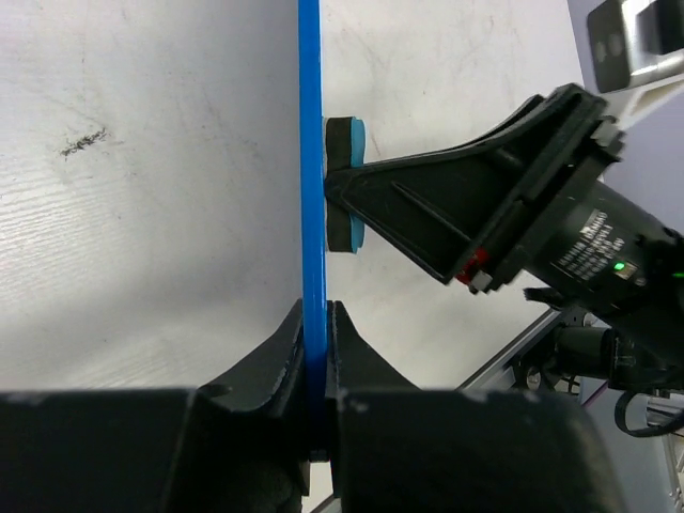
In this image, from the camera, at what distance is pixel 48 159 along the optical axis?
0.224m

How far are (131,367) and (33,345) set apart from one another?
0.050 meters

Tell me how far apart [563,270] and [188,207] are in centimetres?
21.8

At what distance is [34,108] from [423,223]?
21.4 centimetres

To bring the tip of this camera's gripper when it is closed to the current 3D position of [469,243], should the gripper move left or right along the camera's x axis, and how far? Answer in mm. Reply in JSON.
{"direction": "right", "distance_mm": 65}

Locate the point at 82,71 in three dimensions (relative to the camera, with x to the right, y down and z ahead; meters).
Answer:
(-0.146, -0.108, 0.236)

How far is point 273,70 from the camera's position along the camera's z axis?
1.022 ft

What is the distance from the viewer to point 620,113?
182 millimetres

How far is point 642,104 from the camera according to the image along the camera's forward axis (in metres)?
0.180

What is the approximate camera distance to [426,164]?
0.198 meters

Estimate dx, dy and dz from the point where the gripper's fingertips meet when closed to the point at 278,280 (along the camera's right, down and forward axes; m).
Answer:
(-0.039, -0.003, 0.154)

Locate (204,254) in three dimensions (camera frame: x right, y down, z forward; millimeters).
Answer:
(-88, -4, 273)

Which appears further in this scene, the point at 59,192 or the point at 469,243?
the point at 59,192

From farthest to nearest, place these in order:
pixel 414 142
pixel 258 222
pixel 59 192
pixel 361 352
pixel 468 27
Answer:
pixel 468 27 → pixel 414 142 → pixel 258 222 → pixel 59 192 → pixel 361 352

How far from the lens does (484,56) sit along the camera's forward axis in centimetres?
48.3

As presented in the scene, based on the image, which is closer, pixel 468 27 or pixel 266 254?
pixel 266 254

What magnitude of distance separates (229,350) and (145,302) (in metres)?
0.062

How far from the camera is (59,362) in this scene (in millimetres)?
222

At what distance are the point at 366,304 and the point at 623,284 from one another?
19.5 centimetres

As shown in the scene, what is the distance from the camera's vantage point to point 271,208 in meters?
0.304

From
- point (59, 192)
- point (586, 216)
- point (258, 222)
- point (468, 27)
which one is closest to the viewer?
point (586, 216)

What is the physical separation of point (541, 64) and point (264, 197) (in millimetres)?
475

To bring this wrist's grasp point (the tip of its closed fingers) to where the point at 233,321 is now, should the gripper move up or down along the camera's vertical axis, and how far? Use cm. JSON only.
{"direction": "down", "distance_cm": 2.3}

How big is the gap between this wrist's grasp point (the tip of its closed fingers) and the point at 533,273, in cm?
12.2

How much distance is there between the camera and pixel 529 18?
0.555 metres

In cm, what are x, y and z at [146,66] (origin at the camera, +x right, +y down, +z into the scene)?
(-11.9, -12.0, 25.7)
